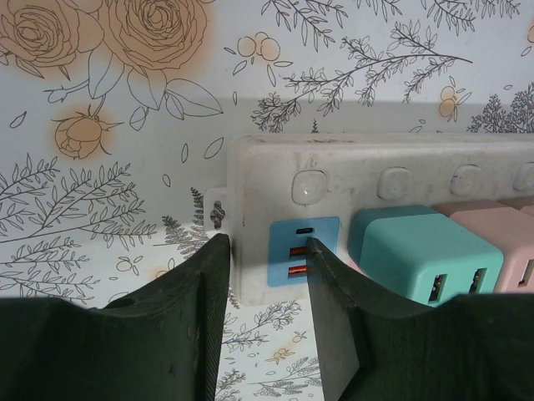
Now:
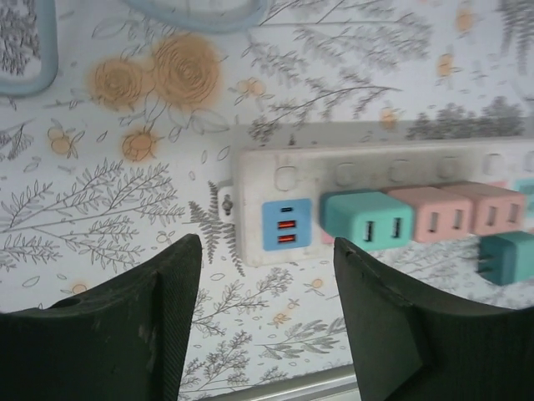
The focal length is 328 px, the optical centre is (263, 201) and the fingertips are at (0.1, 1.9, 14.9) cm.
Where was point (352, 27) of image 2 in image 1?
out of view
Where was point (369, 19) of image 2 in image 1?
out of view
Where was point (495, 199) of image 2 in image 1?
out of view
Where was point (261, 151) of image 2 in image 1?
[275, 146]
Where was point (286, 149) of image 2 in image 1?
[312, 145]
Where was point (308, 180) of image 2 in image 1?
[340, 190]
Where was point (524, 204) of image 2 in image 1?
out of view
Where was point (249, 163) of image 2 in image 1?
[256, 163]
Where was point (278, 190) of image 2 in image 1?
[295, 203]
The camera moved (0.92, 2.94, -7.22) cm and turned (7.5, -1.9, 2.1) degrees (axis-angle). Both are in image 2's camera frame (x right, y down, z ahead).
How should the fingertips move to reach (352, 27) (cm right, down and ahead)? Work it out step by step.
Same point in image 1: out of view, so can't triangulate
Estimated depth ≈ 23.0 cm
Right of the camera = (x − centre x) × depth ÷ focal length = (352 − 263) × 23.0 ÷ 328 = 6.2 cm
Down from the camera = (y − centre y) × depth ÷ focal length = (27 − 201) × 23.0 ÷ 328 = -12.2 cm
Offset = (right, down, depth) − fingertips = (6.2, -12.2, 23.0) − (0.1, 1.9, 14.9) = (6.1, -14.1, 8.1) cm
Would closing now pinch that exact spot? no
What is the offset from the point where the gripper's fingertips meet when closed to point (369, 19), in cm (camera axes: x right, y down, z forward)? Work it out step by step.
Same point in image 1: out of view, so can't triangulate
Estimated depth ≈ 23.1 cm
Right of the camera = (x − centre x) × depth ÷ focal length = (369 − 263) × 23.1 ÷ 328 = 7.5 cm
Down from the camera = (y − centre y) × depth ÷ focal length = (19 − 201) × 23.1 ÷ 328 = -12.8 cm
Offset = (right, down, depth) − fingertips = (7.5, -12.8, 23.1) − (0.1, 1.9, 14.9) = (7.4, -14.7, 8.2) cm
Would closing now pinch that exact spot? no
